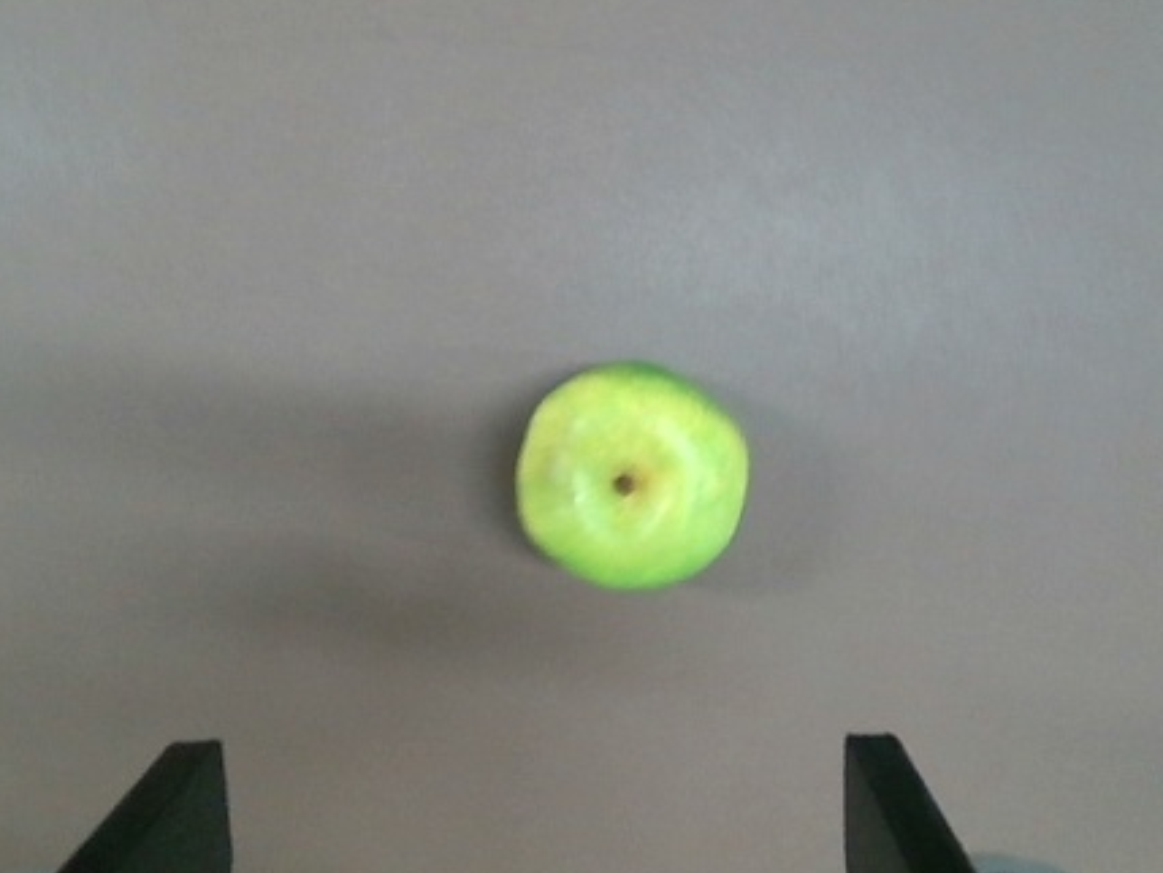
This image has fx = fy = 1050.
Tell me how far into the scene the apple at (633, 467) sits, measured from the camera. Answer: The distance between the lens and the apple at (633, 467) is 32.6 centimeters.
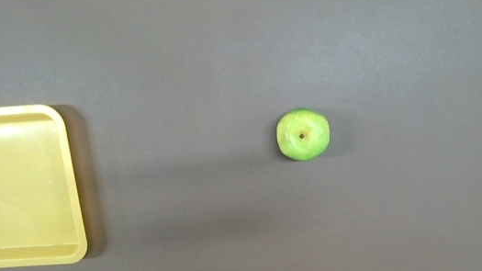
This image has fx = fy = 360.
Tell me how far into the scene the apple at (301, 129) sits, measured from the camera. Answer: The distance between the lens and the apple at (301, 129) is 48.8 centimeters.
